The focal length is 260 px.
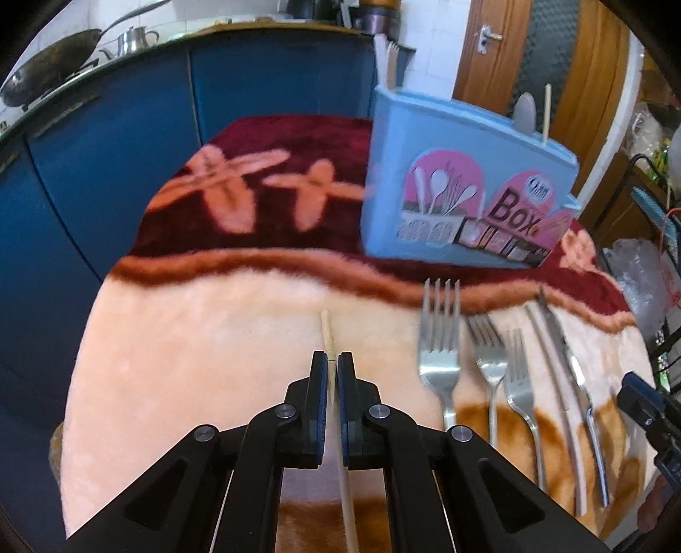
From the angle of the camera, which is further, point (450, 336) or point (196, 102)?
point (196, 102)

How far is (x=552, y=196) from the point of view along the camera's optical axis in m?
0.13

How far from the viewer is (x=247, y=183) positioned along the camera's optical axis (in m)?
0.23

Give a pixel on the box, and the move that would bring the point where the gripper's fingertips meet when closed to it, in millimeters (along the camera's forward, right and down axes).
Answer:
[464, 187], offset (5, 78, -97)

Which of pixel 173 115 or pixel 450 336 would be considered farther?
pixel 173 115

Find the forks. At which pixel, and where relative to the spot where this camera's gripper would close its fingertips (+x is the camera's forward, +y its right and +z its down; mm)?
(441,340), offset (9, 61, -6)

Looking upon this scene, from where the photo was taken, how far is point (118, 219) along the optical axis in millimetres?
419

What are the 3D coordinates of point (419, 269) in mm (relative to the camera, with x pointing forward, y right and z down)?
(178, 59, -15)

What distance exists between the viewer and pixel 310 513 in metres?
0.09

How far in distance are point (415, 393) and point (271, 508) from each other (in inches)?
3.97

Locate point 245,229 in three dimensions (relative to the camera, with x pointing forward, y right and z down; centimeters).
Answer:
(19.1, -6.9, -4.7)

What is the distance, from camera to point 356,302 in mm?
156

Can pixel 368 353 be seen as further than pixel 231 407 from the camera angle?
Yes

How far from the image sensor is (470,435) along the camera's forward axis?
6.1 cm

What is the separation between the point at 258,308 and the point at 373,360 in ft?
0.23

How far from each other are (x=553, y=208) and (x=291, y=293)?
201 mm

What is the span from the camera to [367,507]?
0.298ft

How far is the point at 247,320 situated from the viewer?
0.14 m

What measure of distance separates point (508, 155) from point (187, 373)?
21.9 centimetres
